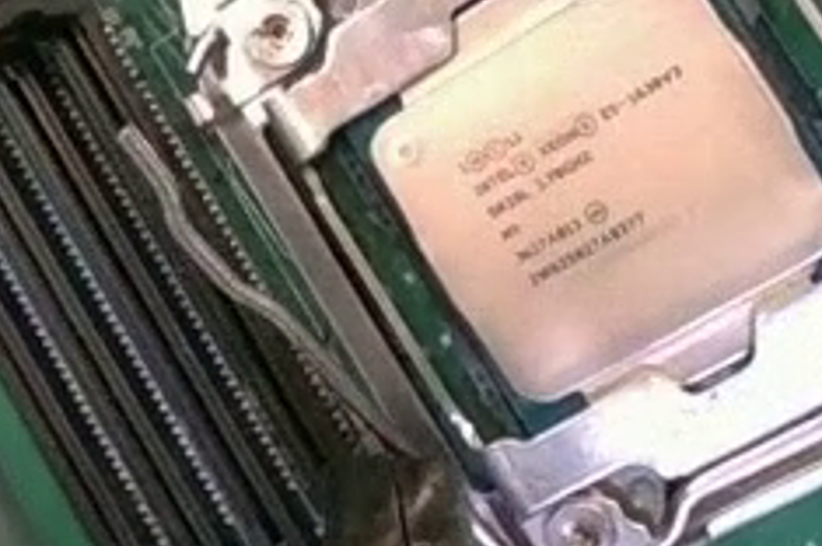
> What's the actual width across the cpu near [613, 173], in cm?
The cpu near [613, 173]: about 4.2 cm.
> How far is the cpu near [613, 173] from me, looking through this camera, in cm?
I'd say 15.5 cm.
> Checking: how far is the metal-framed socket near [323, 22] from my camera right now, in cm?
About 16.6 cm.
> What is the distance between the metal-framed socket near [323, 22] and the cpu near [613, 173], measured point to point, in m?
0.038 m or so.
